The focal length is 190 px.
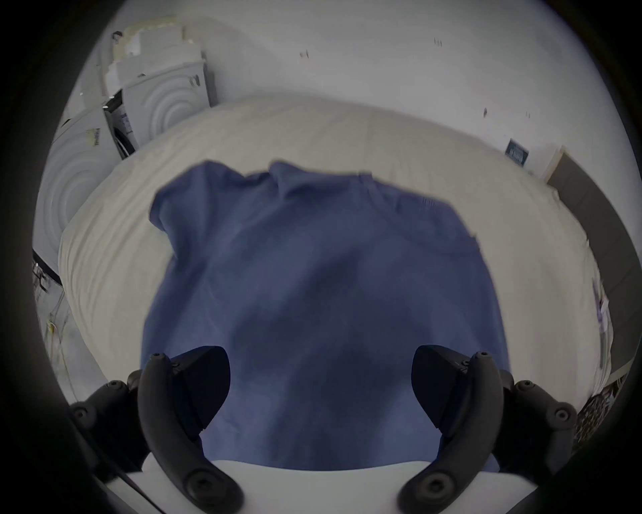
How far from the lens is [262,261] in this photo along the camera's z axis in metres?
0.17

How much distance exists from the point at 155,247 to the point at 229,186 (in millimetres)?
127

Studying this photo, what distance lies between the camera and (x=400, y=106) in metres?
0.71

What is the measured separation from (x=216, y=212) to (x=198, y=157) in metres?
0.24

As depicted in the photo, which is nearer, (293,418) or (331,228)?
(293,418)

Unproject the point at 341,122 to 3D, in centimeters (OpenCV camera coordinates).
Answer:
(5.5, -36.8, 42.9)

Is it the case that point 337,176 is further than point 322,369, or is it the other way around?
point 337,176

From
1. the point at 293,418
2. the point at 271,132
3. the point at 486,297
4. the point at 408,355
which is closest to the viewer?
the point at 293,418

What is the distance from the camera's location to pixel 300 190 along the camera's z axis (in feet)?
0.70

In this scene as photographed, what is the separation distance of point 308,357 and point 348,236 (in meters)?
0.12

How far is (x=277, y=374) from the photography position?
0.398 feet

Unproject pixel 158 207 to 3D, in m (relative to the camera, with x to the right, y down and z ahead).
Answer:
(-0.210, -0.064, 0.180)

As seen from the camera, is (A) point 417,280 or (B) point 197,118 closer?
(A) point 417,280

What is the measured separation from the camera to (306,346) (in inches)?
5.30

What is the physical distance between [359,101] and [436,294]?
3.382ft

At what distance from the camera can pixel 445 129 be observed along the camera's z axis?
2.026 ft

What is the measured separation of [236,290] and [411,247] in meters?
0.18

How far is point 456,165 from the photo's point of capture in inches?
13.45

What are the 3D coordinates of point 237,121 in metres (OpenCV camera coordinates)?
(-0.254, -0.410, 0.441)

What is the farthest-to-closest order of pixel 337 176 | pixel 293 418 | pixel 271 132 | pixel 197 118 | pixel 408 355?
pixel 197 118 > pixel 271 132 > pixel 337 176 > pixel 408 355 > pixel 293 418

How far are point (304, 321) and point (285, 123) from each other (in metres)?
0.49

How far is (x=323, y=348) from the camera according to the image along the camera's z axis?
13.4 centimetres

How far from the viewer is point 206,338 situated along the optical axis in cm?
13.1
